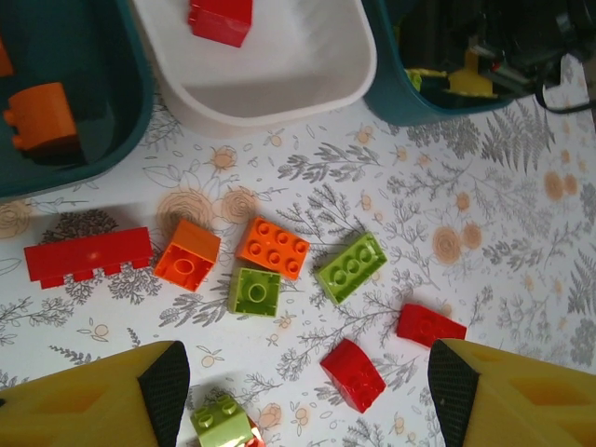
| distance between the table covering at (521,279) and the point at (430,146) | 194 mm |
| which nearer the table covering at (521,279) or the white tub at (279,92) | the white tub |
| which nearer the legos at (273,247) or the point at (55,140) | the point at (55,140) |
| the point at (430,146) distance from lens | 380 mm |
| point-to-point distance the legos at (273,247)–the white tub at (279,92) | 134 mm |
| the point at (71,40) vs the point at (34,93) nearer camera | the point at (34,93) |
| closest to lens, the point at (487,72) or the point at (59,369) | the point at (59,369) |
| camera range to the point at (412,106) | 300 mm |
